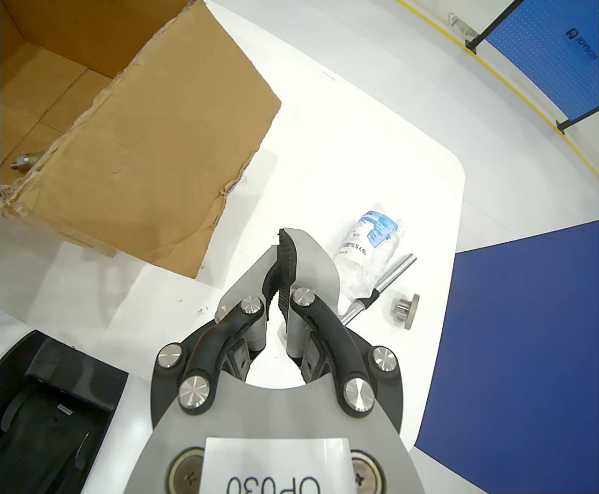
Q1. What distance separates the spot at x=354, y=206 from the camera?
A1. Roughly 38.6 centimeters.

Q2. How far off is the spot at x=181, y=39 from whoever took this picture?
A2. Roughly 18.4 centimeters.

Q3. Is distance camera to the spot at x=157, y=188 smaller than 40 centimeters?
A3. Yes.

